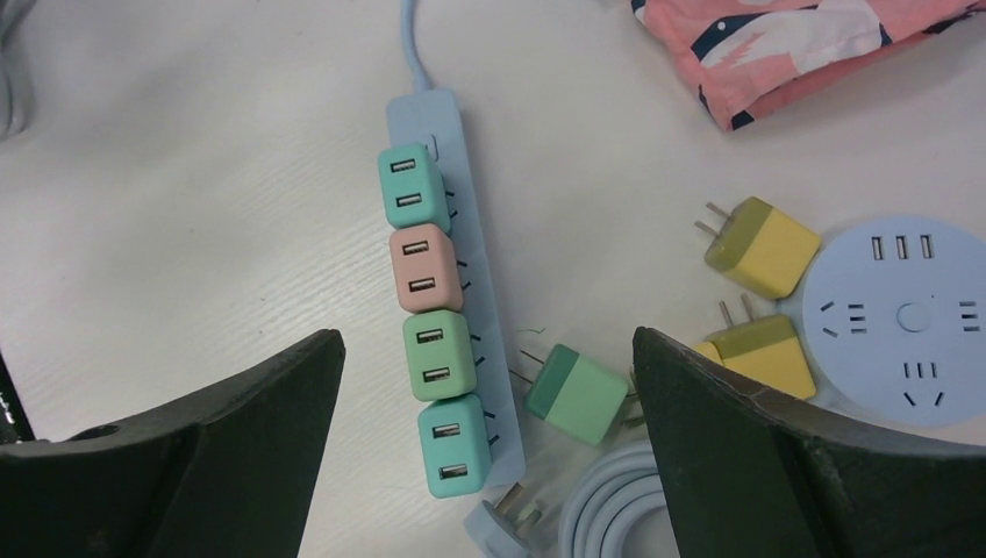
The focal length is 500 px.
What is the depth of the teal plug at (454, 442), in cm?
21.6
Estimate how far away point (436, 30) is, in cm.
33.5
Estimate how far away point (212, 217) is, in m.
0.33
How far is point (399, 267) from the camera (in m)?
0.24
